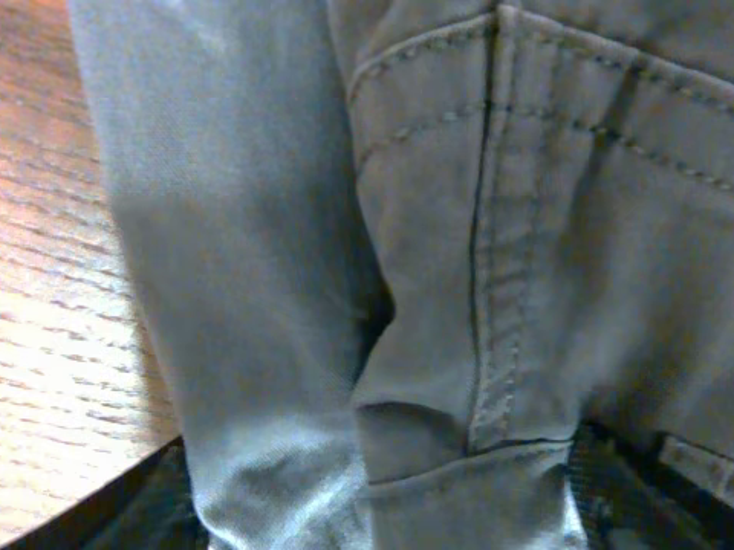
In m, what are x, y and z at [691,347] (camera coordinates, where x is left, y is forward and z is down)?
(-0.052, 0.076, 0.012)

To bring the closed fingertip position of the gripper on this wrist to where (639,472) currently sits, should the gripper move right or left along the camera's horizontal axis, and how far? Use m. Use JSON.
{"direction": "right", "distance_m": 0.035}

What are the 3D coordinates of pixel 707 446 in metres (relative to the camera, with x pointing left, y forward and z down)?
(-0.059, 0.082, 0.030)

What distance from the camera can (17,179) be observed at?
0.266 feet

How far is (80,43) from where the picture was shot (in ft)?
0.245

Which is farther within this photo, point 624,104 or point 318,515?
point 318,515

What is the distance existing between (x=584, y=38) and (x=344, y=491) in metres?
0.086

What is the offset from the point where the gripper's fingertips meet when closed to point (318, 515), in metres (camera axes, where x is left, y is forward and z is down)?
(0.014, 0.003, 0.014)

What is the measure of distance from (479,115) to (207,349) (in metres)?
0.057

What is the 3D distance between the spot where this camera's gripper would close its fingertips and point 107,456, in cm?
5.3

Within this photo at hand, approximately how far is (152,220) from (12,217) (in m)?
0.024

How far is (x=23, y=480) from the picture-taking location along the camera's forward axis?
0.313ft

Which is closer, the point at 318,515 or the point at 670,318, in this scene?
the point at 670,318

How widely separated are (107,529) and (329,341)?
0.127ft

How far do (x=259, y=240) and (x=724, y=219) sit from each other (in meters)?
0.069

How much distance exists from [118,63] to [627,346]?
88 mm

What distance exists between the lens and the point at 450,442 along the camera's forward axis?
8.3cm

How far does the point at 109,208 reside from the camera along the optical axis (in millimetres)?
79

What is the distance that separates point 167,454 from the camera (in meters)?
0.080

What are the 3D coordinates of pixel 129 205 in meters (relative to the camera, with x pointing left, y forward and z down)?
(0.036, 0.078, -0.011)

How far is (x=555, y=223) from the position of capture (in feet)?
0.234

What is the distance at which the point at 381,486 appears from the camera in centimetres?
8.7

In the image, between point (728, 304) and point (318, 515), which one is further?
point (318, 515)

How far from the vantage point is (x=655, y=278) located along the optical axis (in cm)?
7.3
